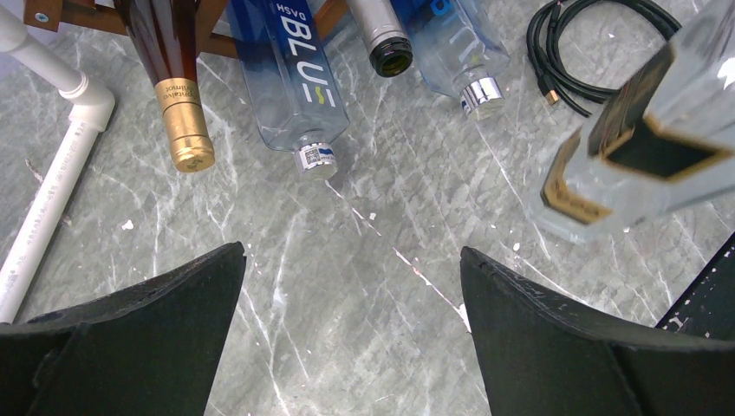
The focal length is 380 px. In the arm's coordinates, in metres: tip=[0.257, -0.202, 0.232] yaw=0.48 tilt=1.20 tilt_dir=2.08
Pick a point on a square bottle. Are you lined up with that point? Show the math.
Square bottle: at (637, 147)
Where the gripper would land if lowered vertically: (376, 299)
Error right in the picture ≈ 0.139 m
Error up in the picture ≈ 0.059 m
Picture right, in the arm's axes = (cos(yaw), sin(yaw)) = (cos(0.48), sin(0.48)) = (0.887, 0.462)
Picture up, in the arm's axes = (-sin(yaw), cos(yaw)) = (-0.462, 0.887)
Move = error right × picture right + error up × picture up = 0.139 × (0.887, 0.462) + 0.059 × (-0.462, 0.887) = (0.096, 0.117) m
Goal = tip + move = (0.257, -0.202) + (0.096, 0.117) = (0.353, -0.085) m
Distance to move = √(0.096² + 0.117²) = 0.151 m
Lined up (within 0.02 m)? 0.151 ≥ 0.02, so no
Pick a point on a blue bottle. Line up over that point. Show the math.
Blue bottle: at (289, 78)
Where the gripper would land if lowered vertically: (376, 299)
Error right in the picture ≈ -0.066 m
Error up in the picture ≈ 0.166 m
Picture right, in the arm's axes = (cos(yaw), sin(yaw)) = (cos(0.48), sin(0.48)) = (0.887, 0.462)
Picture up, in the arm's axes = (-sin(yaw), cos(yaw)) = (-0.462, 0.887)
Move = error right × picture right + error up × picture up = -0.066 × (0.887, 0.462) + 0.166 × (-0.462, 0.887) = (-0.135, 0.117) m
Goal = tip + move = (0.257, -0.202) + (-0.135, 0.117) = (0.122, -0.085) m
Distance to move = √((-0.135)² + 0.117²) = 0.179 m
Lined up before the move (within 0.02 m)? 0.179 ≥ 0.02, so no
